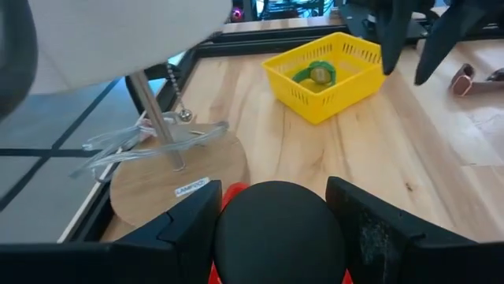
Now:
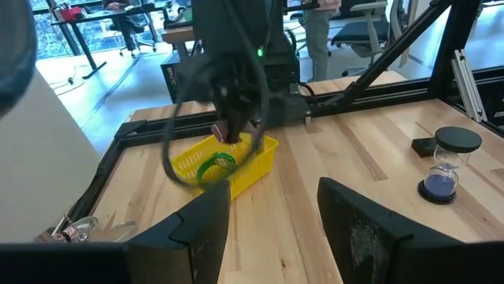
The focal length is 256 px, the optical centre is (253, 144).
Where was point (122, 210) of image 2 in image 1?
[204, 113]
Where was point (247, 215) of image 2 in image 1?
[354, 133]
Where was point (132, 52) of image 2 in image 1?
out of view
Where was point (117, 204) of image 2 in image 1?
[198, 107]
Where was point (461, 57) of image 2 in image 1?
out of view
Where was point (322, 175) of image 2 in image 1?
[447, 102]
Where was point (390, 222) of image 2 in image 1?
on the gripper
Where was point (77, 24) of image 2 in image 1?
out of view
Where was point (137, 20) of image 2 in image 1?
out of view
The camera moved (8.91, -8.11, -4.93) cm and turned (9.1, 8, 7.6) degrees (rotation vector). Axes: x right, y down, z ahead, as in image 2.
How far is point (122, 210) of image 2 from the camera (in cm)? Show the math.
Match in image 1: (204, 113)
Lens distortion: small
Corrected for the turn = (204, 113) rotated by (-9.1, -8, -7.6) degrees = (165, 163)
Shift in y = 163 - 210 = -47 px
Pixels from centre = 163 - 144 = 19 px
Depth = (focal length × move down - pixels from centre × move ahead) / shift = (256 × (-8.11) - 19 × (-4.93)) / (-47) = (-2076.16 - (-93.67)) / (-47) = -1982.49 / (-47) = 42.2 cm
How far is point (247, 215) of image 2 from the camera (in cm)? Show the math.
Match in image 1: (354, 133)
Lens distortion: small
Corrected for the turn = (354, 133) rotated by (-9.1, -8, -7.6) degrees = (315, 163)
Shift in x = 315 - 247 = 68 px
Pixels from centre = 315 - 253 = 62 px
Depth = (focal length × move right - pixels from centre × move ahead) / shift = (256 × 8.91 - 62 × (-4.93)) / 68 = (2280.96 - (-305.66)) / 68 = 2586.62 / 68 = 38.0 cm
